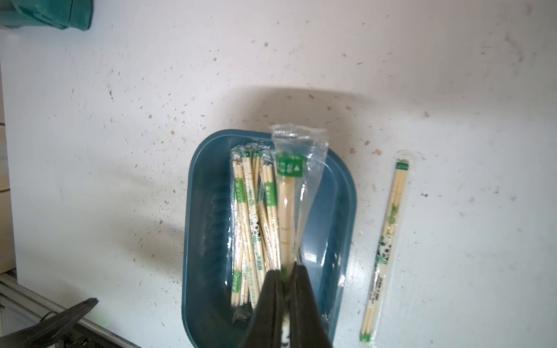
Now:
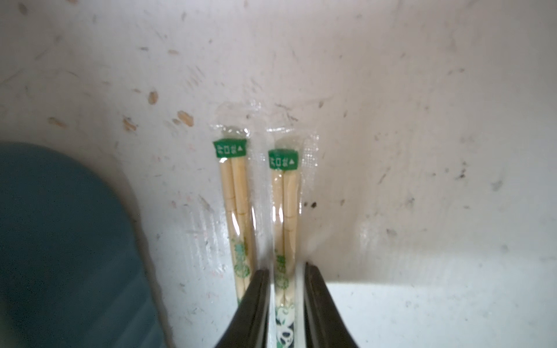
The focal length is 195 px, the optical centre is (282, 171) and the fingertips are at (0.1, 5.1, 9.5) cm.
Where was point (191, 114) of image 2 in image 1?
[381, 150]
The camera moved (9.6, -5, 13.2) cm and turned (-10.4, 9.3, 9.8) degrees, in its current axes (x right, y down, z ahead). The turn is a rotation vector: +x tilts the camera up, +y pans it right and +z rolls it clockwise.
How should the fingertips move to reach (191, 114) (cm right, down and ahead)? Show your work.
Match in image 1: (381, 150)
Lens distortion: small
Without the rotation = (381, 150) rotated by (10.4, -9.3, -9.8) degrees = (340, 102)
Parallax in x = 340 − 191 = 149 px
Pixels from centre = 340 − 282 = 58 px
Depth = (focal length × move right − pixels from centre × move ahead) / parallax = (195 × 9.6 − 58 × 13.2) / 149 = (1872 − 765.6) / 149 = 1106.4 / 149 = 7.4 cm
Right of the camera ≈ -3.4 cm
Down from the camera ≈ -2.0 cm
From the fingertips = (right, down, depth) − fingertips = (-3.4, -2.0, 7.4) − (0.1, 5.1, 9.5) = (-3.5, -7.1, -2.1) cm
Between the fingers? no
